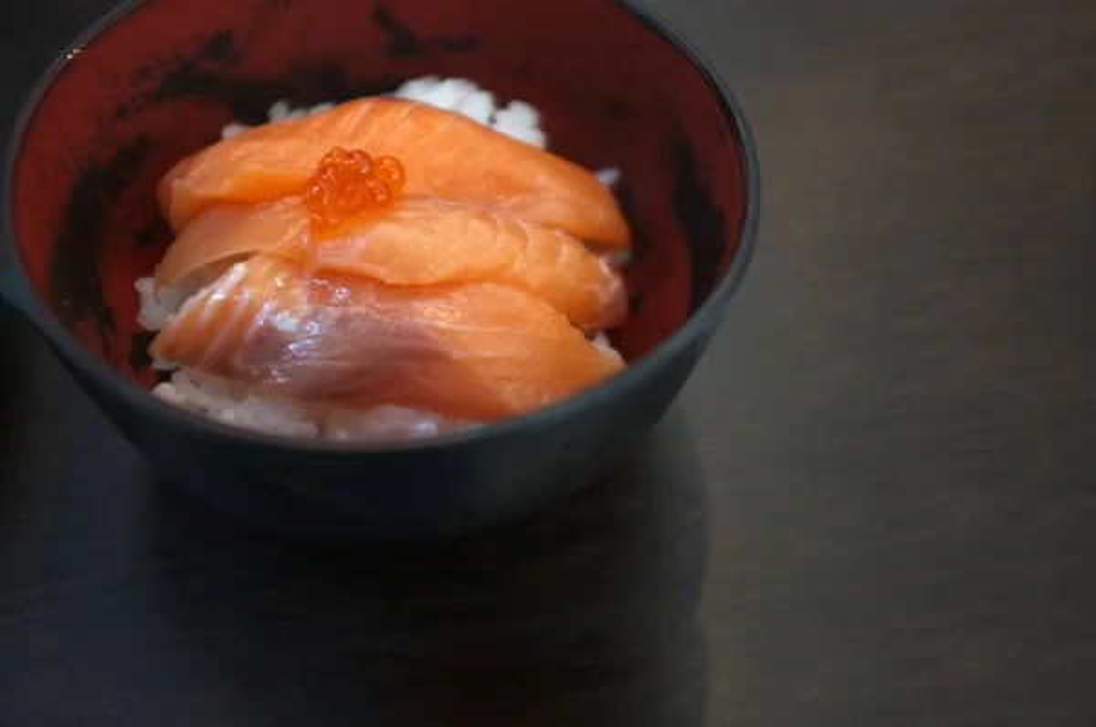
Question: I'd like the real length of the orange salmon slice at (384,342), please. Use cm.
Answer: about 7.5 centimetres

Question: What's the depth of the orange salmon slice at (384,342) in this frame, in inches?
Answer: about 10.9 inches

